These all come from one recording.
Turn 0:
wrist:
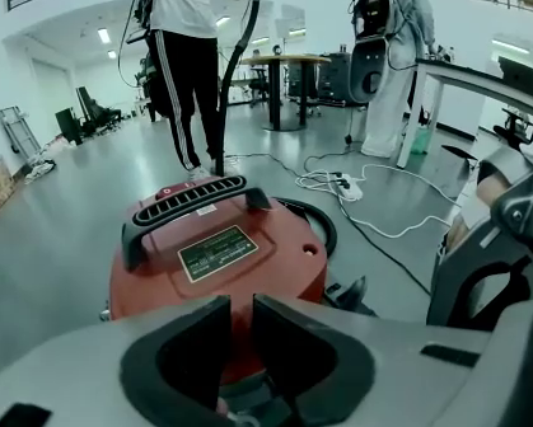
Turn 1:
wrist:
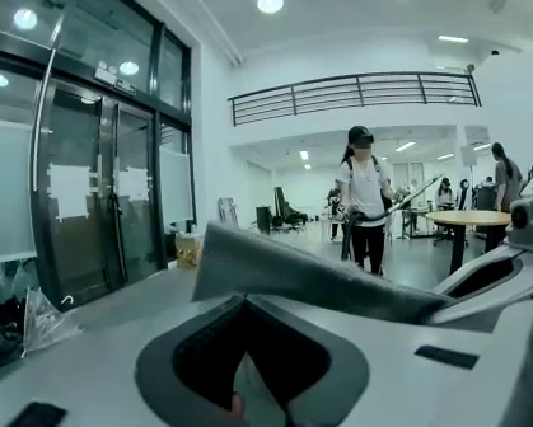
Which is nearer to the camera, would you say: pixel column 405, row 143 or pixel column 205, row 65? pixel column 205, row 65
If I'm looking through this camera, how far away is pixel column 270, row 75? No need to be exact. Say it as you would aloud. four hundred twenty-three centimetres
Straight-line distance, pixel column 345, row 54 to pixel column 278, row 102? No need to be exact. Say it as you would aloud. two hundred thirteen centimetres
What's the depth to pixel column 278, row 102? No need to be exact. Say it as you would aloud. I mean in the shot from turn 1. four hundred twenty-five centimetres
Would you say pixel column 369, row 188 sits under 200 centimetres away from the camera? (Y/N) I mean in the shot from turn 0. Y
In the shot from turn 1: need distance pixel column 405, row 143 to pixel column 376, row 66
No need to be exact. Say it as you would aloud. two hundred thirty-six centimetres
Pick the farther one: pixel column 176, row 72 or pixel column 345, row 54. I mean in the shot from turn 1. pixel column 345, row 54
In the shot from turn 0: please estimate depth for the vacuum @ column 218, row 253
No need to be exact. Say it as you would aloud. sixteen centimetres
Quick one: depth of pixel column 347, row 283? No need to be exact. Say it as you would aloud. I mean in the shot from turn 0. sixty centimetres
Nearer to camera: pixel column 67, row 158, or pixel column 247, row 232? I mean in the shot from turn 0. pixel column 247, row 232
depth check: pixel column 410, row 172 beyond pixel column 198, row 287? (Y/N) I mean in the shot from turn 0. Y
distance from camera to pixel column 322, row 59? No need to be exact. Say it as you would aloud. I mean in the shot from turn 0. one hundred fifty centimetres
